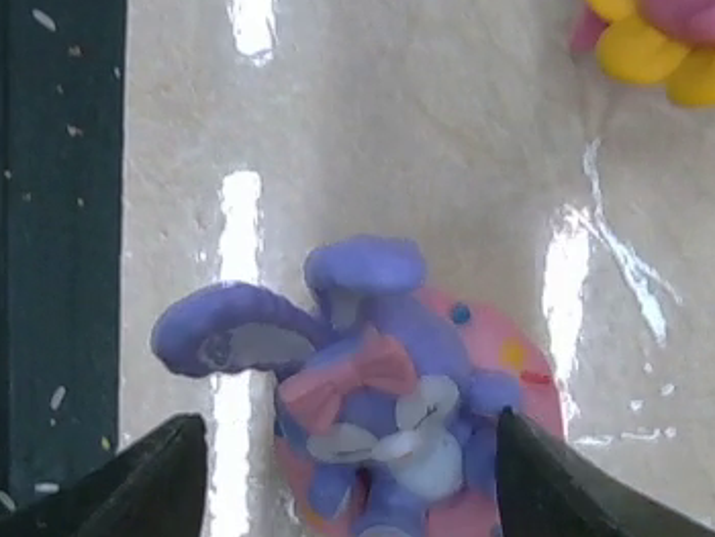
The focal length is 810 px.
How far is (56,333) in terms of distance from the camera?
190mm

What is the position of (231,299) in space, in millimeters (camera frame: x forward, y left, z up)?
(108, 17, -4)

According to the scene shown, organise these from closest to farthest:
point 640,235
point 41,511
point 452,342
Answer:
point 41,511 < point 452,342 < point 640,235

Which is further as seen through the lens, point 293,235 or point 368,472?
point 293,235

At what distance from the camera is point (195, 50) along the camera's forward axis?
181mm

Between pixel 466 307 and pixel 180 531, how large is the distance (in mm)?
74

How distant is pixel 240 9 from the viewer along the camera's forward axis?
180 mm

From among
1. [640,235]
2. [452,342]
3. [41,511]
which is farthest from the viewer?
[640,235]

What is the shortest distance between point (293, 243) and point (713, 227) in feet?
0.304

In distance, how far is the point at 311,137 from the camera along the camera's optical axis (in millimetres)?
181

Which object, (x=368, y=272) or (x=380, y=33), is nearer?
(x=368, y=272)

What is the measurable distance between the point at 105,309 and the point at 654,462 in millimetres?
133

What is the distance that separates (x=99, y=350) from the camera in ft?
0.624

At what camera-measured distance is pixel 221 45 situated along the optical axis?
18.1 cm

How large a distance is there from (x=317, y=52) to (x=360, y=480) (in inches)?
3.64

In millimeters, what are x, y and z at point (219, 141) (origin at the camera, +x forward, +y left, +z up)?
(182, 31, 28)

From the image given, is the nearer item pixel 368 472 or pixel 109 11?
pixel 368 472

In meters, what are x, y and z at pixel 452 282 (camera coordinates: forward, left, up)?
(0.181, -0.021, -0.003)

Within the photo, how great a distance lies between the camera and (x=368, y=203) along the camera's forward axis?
18.1cm

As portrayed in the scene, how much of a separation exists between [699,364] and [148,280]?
0.415 ft

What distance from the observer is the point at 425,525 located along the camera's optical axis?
0.528ft

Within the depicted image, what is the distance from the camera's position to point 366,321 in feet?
0.419

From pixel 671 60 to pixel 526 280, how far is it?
6.1 centimetres
